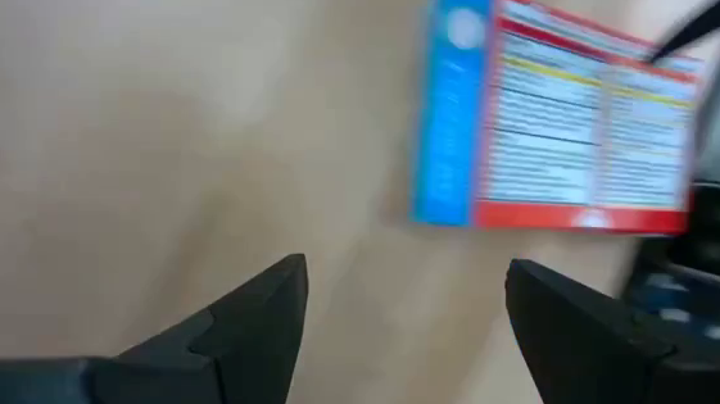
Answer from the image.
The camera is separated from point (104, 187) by 0.135m.
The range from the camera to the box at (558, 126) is 0.169m.
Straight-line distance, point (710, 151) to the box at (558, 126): 0.111m.
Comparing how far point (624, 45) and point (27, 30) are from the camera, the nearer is point (27, 30).
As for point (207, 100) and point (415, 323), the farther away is point (415, 323).
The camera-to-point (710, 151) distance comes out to 0.212m.
